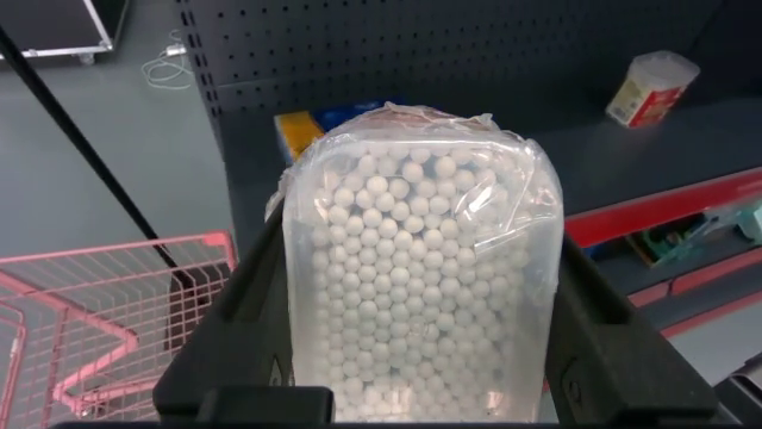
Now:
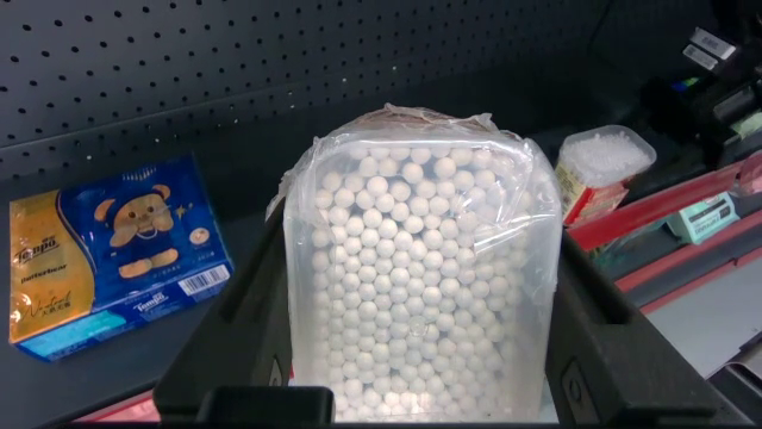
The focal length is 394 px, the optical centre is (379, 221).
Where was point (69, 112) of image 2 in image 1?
[298, 57]
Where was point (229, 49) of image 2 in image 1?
[426, 17]
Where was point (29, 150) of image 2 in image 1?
[257, 87]
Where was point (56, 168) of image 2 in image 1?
[268, 106]
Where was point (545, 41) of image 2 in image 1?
[656, 40]
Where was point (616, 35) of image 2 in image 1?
[714, 40]
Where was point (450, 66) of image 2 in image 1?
[578, 53]
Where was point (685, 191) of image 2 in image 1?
out of view
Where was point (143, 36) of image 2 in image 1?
out of view
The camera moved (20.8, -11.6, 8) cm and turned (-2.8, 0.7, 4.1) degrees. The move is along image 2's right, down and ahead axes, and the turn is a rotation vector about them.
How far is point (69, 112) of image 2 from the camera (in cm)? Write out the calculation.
Match in image 1: (298, 57)
Lens distortion: small
With the camera's turn undone = (298, 57) rotated by (2.8, -0.7, -4.1) degrees = (279, 40)
Shift in x = 279 − 69 = 210 px
Pixels from centre = 279 − 379 = -100 px
Depth = (focal length × move right − pixels from centre × move ahead) ÷ shift = (394 × 20.8 − (-100) × 8) ÷ 210 = (8195.2 − (-800)) ÷ 210 = 8995.2 ÷ 210 = 42.8 cm
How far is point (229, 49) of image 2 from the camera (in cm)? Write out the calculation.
Match in image 1: (426, 17)
Lens distortion: small
With the camera's turn undone = (426, 17) rotated by (2.8, -0.7, -4.1) degrees = (407, -11)
Shift in x = 407 − 229 = 178 px
Pixels from centre = 407 − 379 = 28 px
Depth = (focal length × move right − pixels from centre × move ahead) ÷ shift = (394 × 20.8 − 28 × 8) ÷ 178 = (8195.2 − 224) ÷ 178 = 7971.2 ÷ 178 = 44.8 cm
